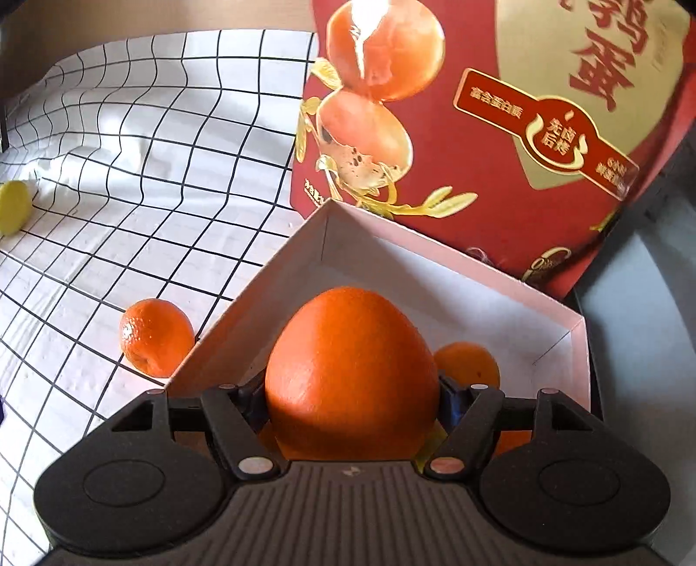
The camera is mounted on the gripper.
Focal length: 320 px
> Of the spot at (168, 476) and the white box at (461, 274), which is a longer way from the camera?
white box at (461, 274)
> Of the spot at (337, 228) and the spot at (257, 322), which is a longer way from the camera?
spot at (337, 228)
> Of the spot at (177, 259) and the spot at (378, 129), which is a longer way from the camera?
spot at (177, 259)
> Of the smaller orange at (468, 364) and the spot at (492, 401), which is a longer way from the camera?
smaller orange at (468, 364)
